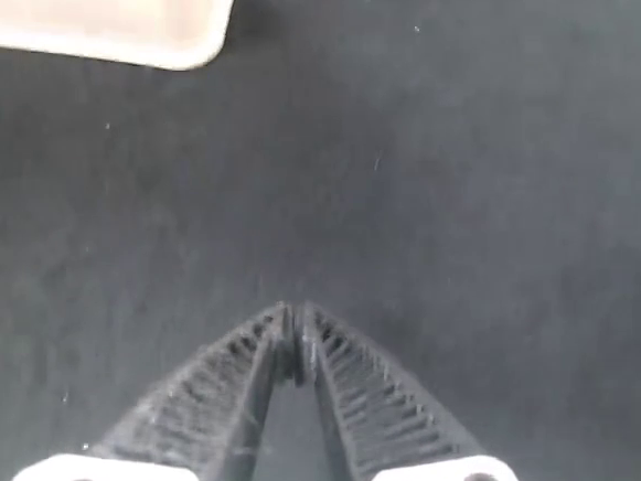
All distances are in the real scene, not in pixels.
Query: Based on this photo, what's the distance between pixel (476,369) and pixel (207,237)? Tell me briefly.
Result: The distance separating pixel (476,369) and pixel (207,237) is roughly 10.8 centimetres.
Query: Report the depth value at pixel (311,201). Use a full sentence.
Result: From the viewpoint of this photo, pixel (311,201) is 19.5 centimetres away.
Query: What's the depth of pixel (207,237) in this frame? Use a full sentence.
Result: Seen from the camera, pixel (207,237) lies at a depth of 18.9 centimetres.
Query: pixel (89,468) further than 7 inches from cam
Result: No
